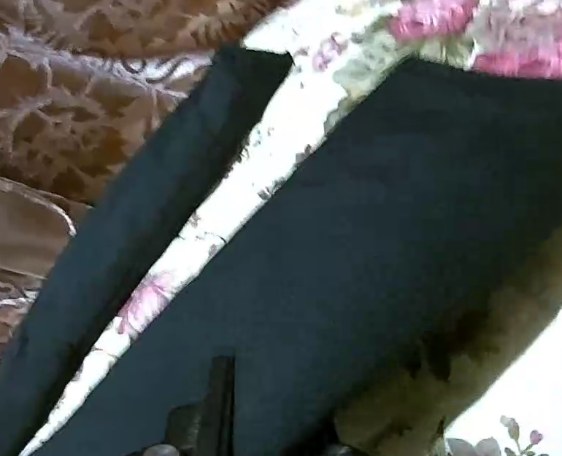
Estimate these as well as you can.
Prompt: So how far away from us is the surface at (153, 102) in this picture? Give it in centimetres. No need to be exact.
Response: About 47 centimetres

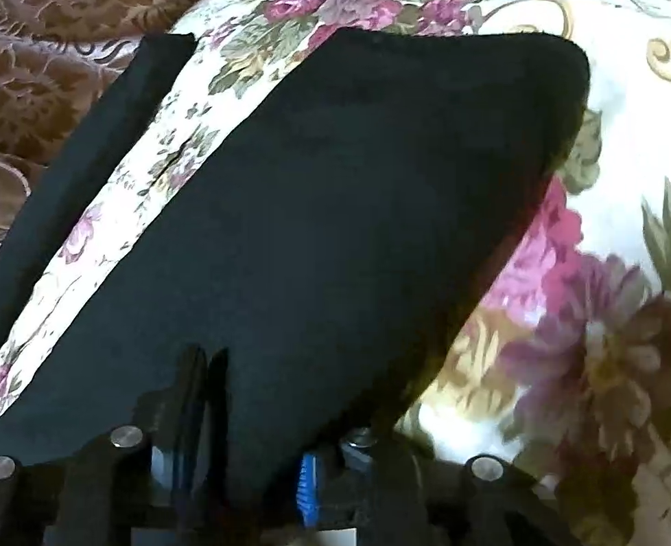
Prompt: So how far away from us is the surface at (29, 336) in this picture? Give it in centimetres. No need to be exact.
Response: About 27 centimetres

